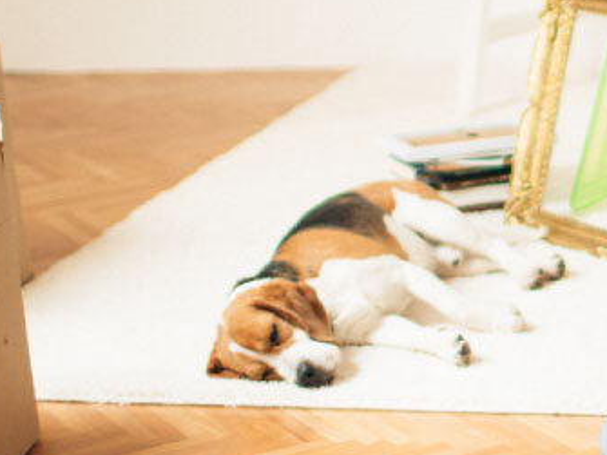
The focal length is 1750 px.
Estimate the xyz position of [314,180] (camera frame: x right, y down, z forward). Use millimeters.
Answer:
(29, -111, 4222)

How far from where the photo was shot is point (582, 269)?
3.33 m

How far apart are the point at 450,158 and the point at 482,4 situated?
3.17 ft

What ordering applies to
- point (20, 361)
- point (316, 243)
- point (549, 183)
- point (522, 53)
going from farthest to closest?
point (522, 53) > point (549, 183) > point (316, 243) > point (20, 361)

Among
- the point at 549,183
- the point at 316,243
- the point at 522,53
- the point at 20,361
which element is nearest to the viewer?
the point at 20,361

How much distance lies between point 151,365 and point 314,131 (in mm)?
1832

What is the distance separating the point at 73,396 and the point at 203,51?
3.04 m

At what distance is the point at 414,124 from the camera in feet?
15.5

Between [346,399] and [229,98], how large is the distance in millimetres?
2616

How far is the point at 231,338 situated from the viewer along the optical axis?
2.91m

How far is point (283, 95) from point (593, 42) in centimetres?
93

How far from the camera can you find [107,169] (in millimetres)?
4532

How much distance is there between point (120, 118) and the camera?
16.8 feet

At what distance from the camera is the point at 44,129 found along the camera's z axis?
16.6 ft

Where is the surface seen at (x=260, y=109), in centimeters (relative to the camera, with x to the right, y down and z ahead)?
(-12, -33, 509)

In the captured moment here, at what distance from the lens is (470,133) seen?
3.96 metres

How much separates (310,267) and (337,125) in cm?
171

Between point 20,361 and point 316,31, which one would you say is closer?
point 20,361

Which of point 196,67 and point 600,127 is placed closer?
point 600,127

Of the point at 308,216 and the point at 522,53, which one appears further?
the point at 522,53

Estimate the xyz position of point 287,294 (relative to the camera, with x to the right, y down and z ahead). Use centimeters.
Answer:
(-2, 11, 298)

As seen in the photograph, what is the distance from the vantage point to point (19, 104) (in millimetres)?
5476

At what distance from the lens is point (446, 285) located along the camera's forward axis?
124 inches
